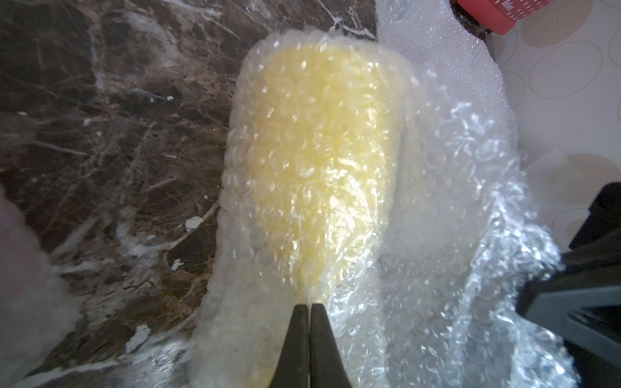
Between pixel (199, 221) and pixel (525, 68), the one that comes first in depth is pixel (199, 221).
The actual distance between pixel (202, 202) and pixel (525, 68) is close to 761 millimeters.
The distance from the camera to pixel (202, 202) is 133 millimeters.
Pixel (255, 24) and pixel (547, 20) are 702 millimeters apart.
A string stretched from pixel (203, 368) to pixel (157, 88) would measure 151 millimeters.
